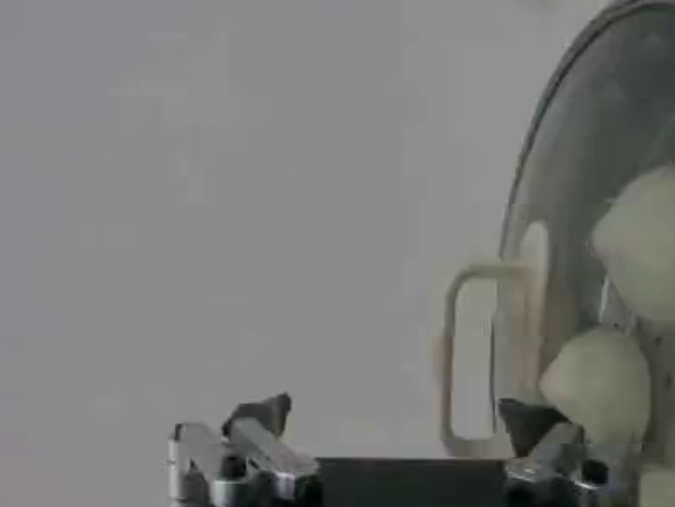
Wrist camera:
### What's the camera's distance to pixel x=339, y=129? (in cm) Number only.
59.4

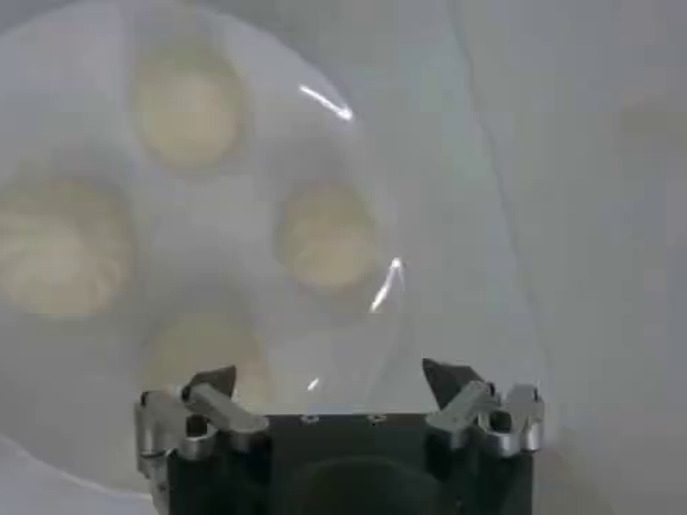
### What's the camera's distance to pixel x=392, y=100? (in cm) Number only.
45.0

